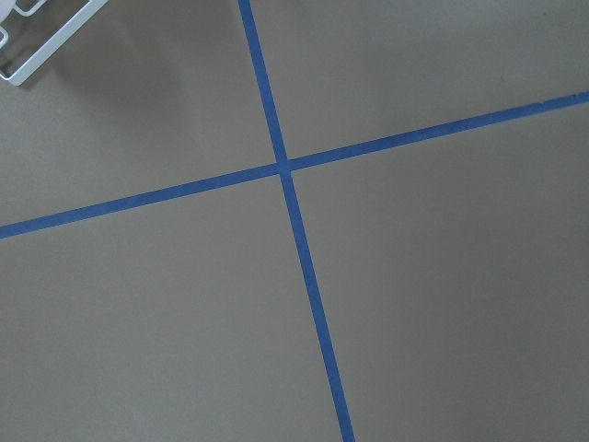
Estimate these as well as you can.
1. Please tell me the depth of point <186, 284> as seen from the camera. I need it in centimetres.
Roughly 35.9 centimetres.
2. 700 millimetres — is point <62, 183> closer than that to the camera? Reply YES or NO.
YES
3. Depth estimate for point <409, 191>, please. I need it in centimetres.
Estimated at 36.7 centimetres.
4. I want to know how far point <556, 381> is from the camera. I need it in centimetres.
Its depth is about 36.7 centimetres.
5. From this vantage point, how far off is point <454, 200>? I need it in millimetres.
Around 368 millimetres.
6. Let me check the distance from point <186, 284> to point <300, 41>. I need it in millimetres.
Roughly 228 millimetres in a straight line.
